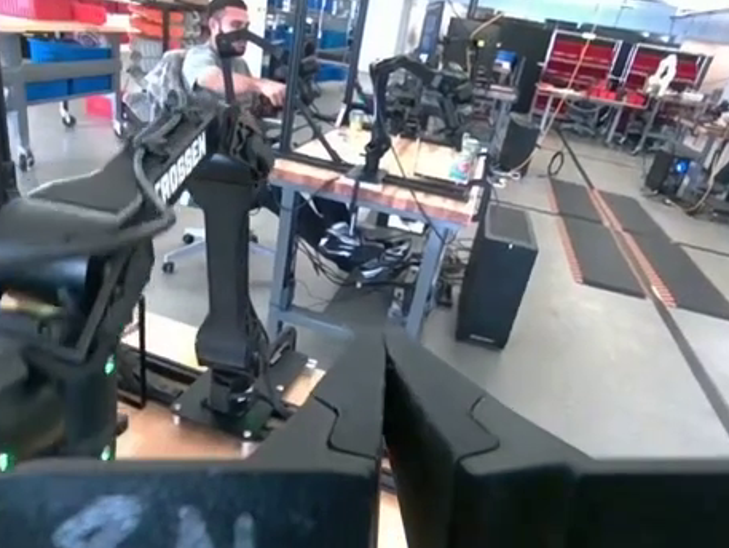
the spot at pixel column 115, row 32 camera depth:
375.0 centimetres
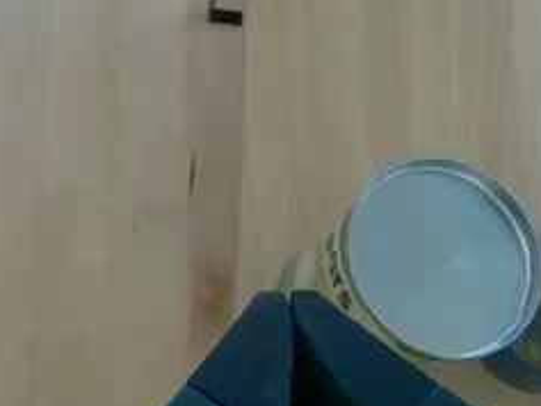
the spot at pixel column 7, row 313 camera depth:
43.9 centimetres
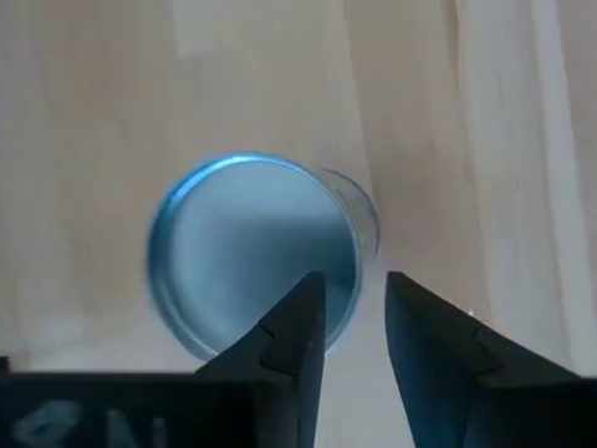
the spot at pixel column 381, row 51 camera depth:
19.3 centimetres
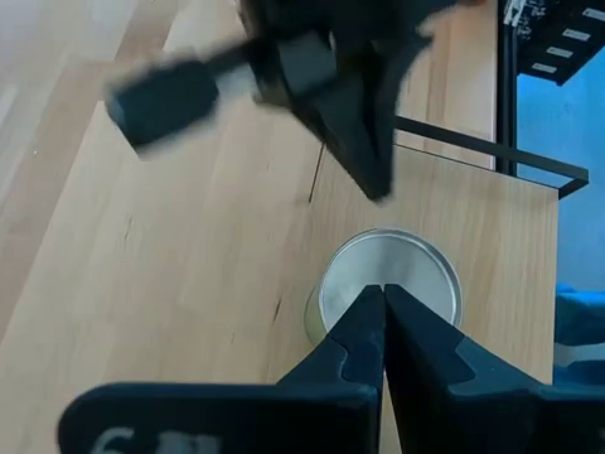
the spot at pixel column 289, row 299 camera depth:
42.4 centimetres
